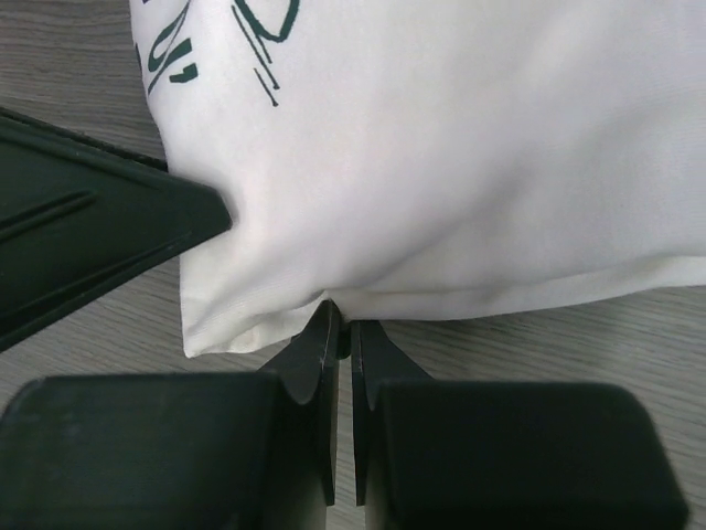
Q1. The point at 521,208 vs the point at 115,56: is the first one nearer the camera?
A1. Yes

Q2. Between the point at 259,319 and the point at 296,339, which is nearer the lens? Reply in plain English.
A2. Going with the point at 296,339.

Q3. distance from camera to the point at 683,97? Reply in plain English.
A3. Close to 10.6 cm.

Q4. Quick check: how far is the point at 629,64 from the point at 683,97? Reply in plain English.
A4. About 1.6 cm apart.

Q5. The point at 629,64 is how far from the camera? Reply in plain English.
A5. Maybe 10.6 cm.

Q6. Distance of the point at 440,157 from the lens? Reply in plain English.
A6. It's roughly 11.5 cm from the lens.

